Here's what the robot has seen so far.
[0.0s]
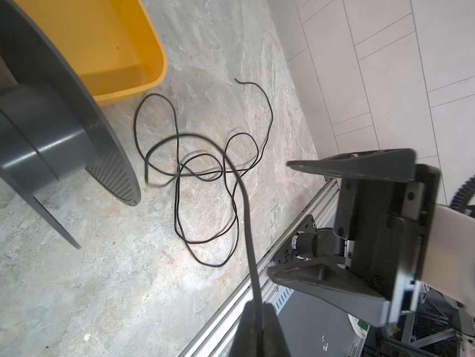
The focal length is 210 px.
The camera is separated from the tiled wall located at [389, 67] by 0.551m.
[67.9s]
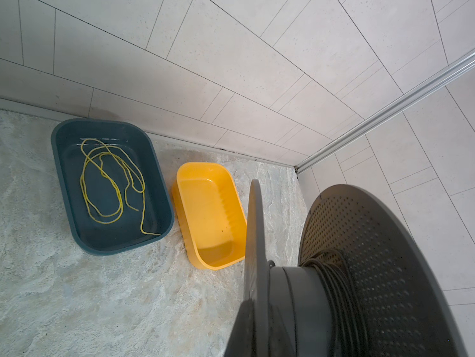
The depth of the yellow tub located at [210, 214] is 0.580m.
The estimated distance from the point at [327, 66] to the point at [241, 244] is 0.480m.
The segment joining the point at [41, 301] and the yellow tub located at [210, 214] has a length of 0.341m.
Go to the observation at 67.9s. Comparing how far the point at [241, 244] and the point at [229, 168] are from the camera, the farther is the point at [229, 168].
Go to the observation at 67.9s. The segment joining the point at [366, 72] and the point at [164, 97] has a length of 0.531m.
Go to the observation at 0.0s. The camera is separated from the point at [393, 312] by 0.133m.
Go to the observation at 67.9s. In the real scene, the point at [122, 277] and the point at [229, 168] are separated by 0.405m, point to point.
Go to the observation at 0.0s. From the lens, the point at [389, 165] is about 0.130m away.
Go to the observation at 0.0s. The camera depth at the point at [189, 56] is 0.453m.
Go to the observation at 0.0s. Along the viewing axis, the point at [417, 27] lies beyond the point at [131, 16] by 0.123m.
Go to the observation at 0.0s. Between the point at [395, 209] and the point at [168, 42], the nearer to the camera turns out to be the point at [395, 209].
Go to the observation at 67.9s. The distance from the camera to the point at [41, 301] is 0.339m.
